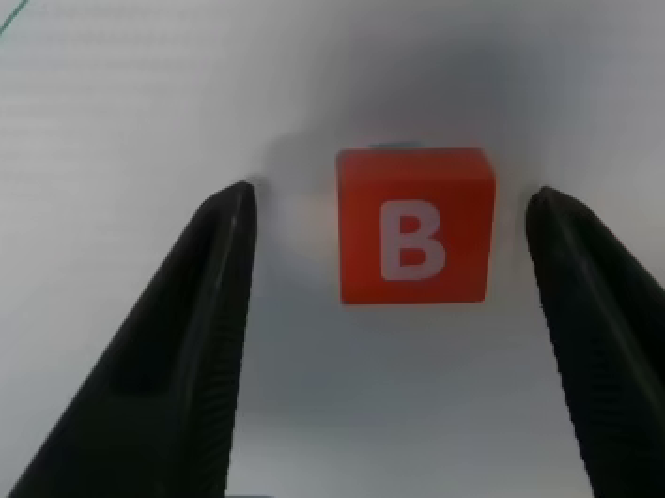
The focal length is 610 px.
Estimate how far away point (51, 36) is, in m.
0.12
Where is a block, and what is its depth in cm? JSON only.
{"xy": [414, 192], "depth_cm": 11.3}
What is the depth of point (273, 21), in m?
0.12
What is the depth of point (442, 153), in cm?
12.4
